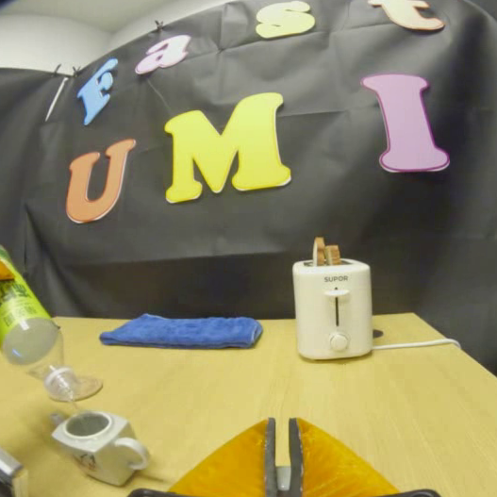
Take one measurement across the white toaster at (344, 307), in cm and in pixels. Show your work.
Physical size: about 11.8 cm
Endpoints: (295, 311), (372, 306)
Apparent size = sqrt((372 - 295)^2 + (311 - 306)^2) = 77 px
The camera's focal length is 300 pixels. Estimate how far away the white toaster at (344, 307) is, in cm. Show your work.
Distance from the camera = focal length * physical size / apparent size = 300 * 11.8 / 77 = 46.0 cm
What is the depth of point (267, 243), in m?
0.687
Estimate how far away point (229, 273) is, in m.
0.721
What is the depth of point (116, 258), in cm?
77.6
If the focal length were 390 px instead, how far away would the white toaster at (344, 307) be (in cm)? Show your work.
Distance from the camera = focal length * physical size / apparent size = 390 * 11.8 / 77 = 59.8 cm
